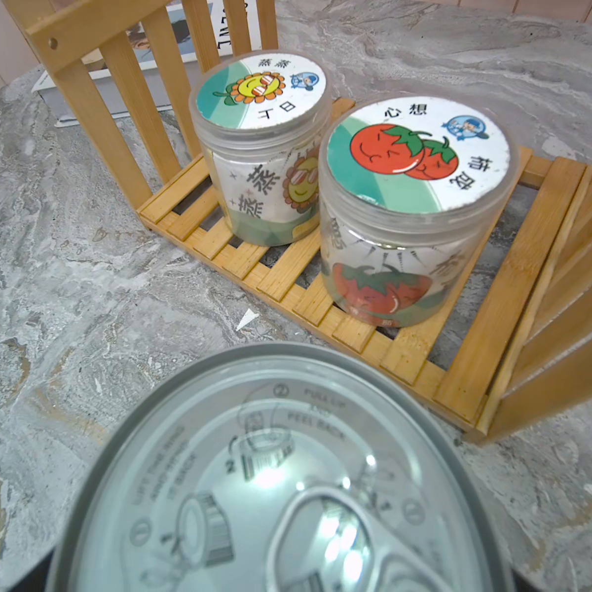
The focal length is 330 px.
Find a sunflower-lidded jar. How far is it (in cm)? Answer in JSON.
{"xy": [261, 101], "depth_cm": 18.2}
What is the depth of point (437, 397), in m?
0.177
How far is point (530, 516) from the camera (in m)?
0.164
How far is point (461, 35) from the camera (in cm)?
39.7
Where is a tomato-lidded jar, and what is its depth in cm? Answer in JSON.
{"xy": [419, 161], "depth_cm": 14.3}
